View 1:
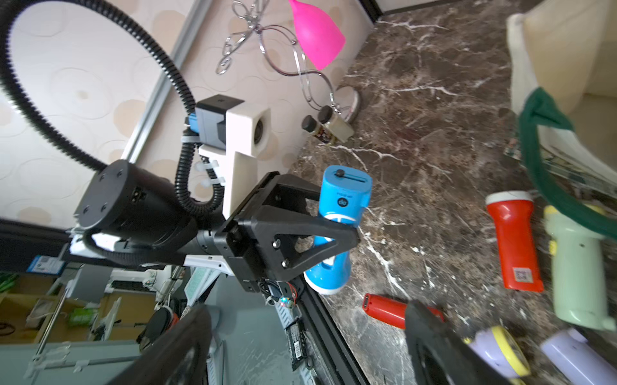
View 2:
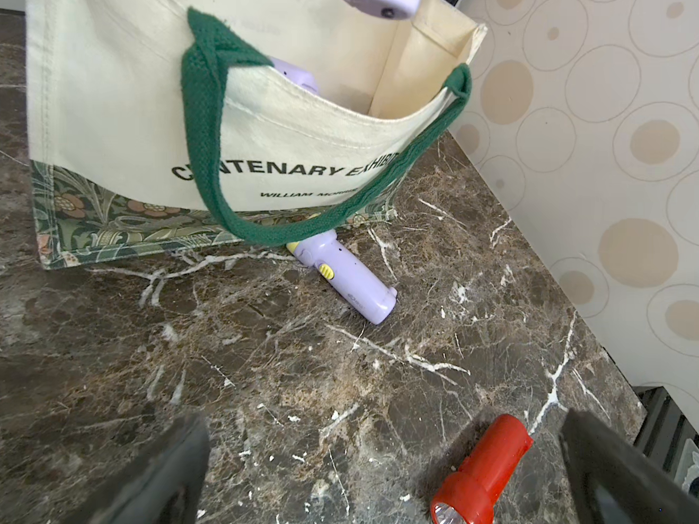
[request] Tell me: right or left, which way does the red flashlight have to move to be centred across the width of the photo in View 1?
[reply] left
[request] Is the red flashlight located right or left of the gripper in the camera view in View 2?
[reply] right
